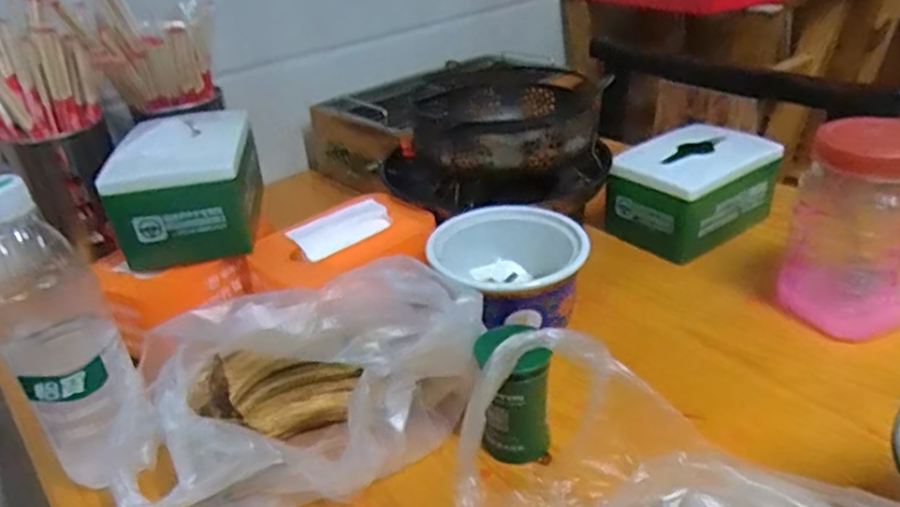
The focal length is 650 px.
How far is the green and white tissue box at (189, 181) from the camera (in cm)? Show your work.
Edges: (96, 191), (262, 191)
Real size ~ 15.2 cm
Size in the image = 262 - 96 = 166 px
Depth = focal length * real size / size in the image = 650 * 15.2 / 166 = 59.5 cm
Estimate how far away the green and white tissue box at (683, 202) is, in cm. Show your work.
Edges: (606, 193), (774, 193)
Real size ~ 17.5 cm
Size in the image = 774 - 606 = 168 px
Depth = focal length * real size / size in the image = 650 * 17.5 / 168 = 67.7 cm
